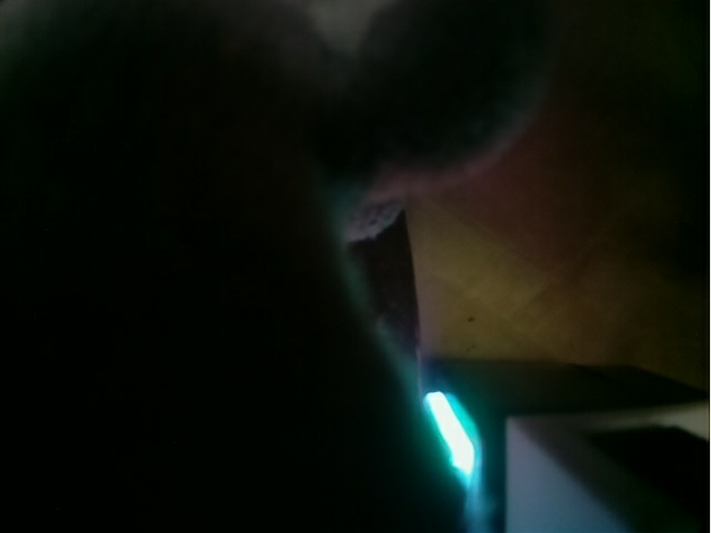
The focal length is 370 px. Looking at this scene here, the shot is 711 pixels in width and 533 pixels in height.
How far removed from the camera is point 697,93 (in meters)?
0.072

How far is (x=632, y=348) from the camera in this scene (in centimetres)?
7.5
